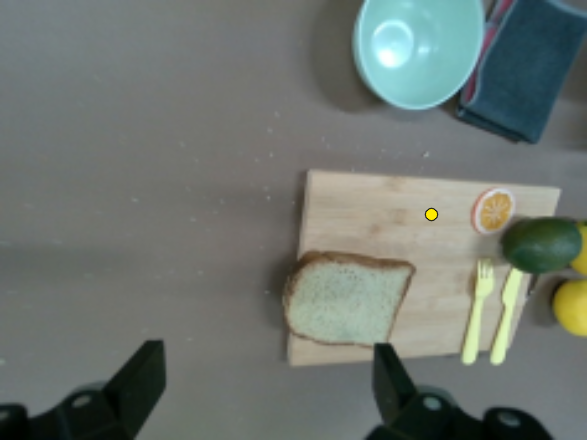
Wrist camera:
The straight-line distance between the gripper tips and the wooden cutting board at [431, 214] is 12.1 inches.
